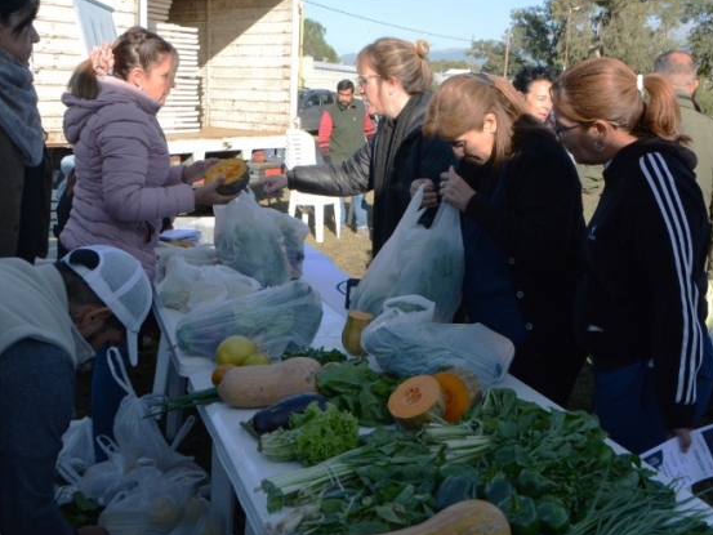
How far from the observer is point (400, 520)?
1531mm

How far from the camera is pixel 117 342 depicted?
77.6 inches

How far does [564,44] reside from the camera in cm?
3972

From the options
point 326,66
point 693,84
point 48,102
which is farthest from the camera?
point 326,66

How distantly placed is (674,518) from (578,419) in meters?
0.37

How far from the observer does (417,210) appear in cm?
284

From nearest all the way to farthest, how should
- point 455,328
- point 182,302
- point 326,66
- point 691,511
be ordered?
1. point 691,511
2. point 455,328
3. point 182,302
4. point 326,66

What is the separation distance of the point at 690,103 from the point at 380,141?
172cm

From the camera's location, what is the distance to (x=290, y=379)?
2.22 metres

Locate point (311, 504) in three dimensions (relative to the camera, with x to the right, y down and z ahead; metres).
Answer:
(-0.10, 0.51, 1.64)

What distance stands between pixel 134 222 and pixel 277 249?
661 millimetres

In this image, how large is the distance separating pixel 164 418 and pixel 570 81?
2.85m

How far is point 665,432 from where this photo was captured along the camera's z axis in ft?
7.07

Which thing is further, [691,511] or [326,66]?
[326,66]

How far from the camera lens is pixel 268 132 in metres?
9.80

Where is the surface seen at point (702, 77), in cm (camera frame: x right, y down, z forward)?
(1467, -805, 3210)

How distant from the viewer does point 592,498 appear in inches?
62.9

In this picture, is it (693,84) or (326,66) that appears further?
(326,66)

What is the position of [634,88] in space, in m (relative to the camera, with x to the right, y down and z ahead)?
(0.80, -0.51, 2.17)

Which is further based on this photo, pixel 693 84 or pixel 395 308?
pixel 693 84

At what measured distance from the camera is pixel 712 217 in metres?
3.79

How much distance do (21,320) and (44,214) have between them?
1602 mm

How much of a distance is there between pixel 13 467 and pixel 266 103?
28.2 feet
